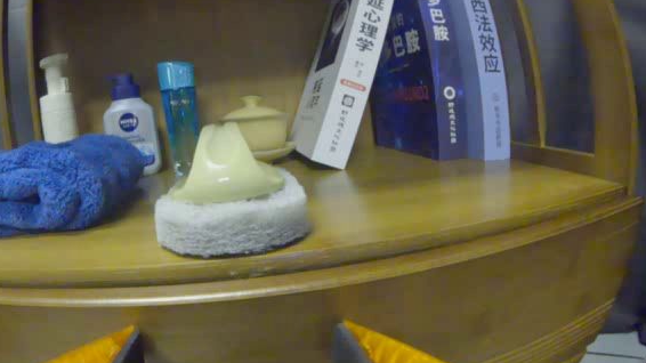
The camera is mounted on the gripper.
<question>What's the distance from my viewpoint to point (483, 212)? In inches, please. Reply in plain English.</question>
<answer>Estimated at 7.6 inches.</answer>
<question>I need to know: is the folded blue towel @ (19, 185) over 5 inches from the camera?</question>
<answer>Yes.</answer>
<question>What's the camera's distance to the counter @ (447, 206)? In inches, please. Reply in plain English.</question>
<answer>It's about 8.3 inches away.</answer>
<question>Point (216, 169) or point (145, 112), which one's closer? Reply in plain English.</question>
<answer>Point (216, 169), it seems.</answer>
